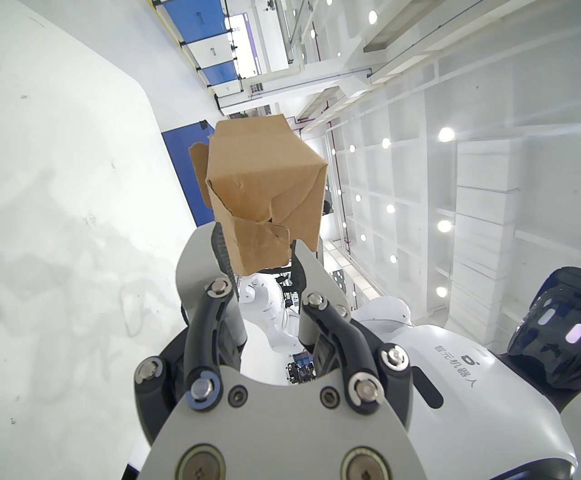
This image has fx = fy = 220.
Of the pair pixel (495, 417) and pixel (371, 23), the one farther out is pixel (371, 23).
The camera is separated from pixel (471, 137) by 312 cm.
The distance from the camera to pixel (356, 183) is 654 cm.
